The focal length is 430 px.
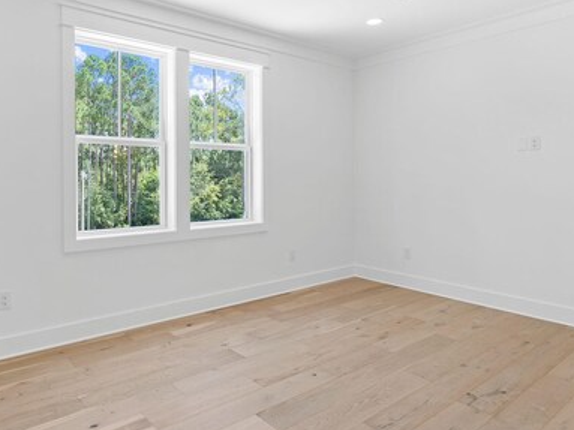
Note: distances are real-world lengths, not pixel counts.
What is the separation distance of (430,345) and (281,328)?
107 centimetres

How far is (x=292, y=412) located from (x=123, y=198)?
2062mm

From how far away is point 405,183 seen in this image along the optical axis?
4807 mm

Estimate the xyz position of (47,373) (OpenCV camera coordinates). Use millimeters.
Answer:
(-1460, 961, 2527)

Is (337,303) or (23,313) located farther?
(337,303)

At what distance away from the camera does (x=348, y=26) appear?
4.02m

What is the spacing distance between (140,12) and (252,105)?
4.78 ft

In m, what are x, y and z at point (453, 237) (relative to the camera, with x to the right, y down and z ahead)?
(1.59, 0.20, 4.49)

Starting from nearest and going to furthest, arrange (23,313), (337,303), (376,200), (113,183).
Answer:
(23,313) → (113,183) → (337,303) → (376,200)

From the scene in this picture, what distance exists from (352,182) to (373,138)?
565mm

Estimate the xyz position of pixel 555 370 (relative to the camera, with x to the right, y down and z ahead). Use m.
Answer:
(1.61, 0.93, 2.95)

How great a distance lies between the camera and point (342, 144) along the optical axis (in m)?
5.07

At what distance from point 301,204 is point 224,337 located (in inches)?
73.5

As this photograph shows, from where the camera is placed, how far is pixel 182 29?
3.45 meters

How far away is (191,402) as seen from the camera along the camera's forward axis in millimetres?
2331

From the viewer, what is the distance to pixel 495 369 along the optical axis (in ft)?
9.61

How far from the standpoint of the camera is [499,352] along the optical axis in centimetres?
320

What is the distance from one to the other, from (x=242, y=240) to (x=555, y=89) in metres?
2.93

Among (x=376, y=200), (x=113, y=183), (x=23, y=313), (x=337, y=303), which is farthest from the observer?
(x=376, y=200)

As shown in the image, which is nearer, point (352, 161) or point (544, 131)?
point (544, 131)

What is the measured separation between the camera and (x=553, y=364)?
304 cm

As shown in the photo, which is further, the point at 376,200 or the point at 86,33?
the point at 376,200

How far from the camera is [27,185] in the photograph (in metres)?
2.71
